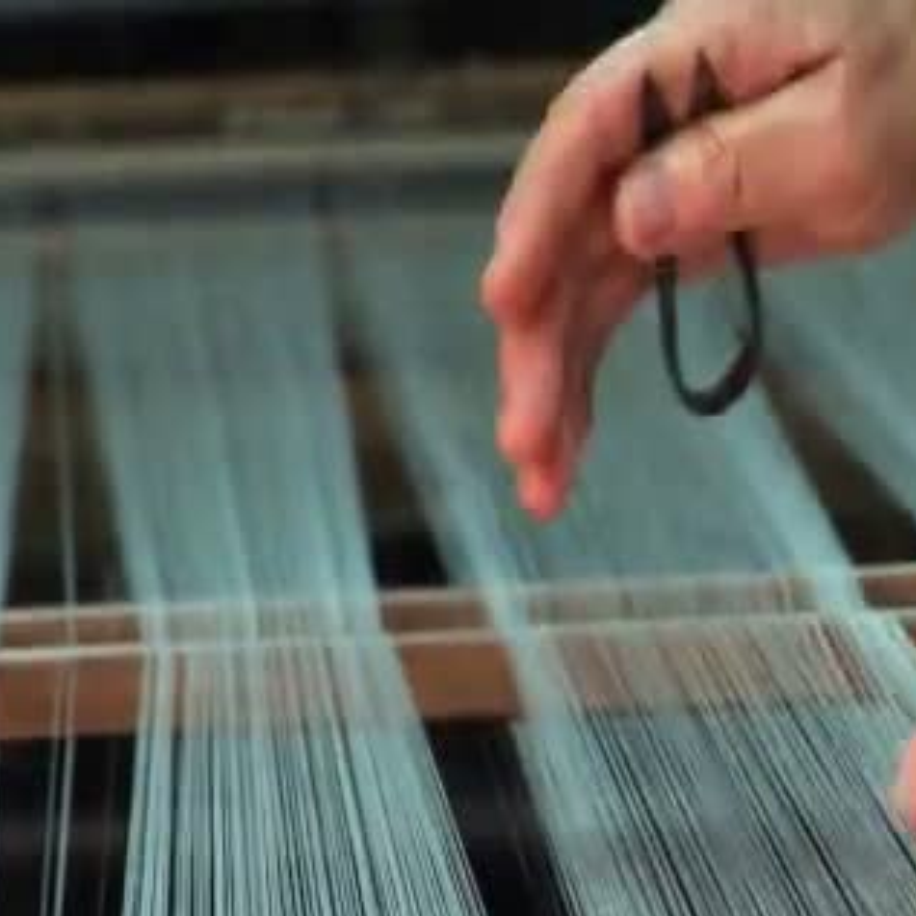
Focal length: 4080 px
the black hook tool actual length = 0.1 m.
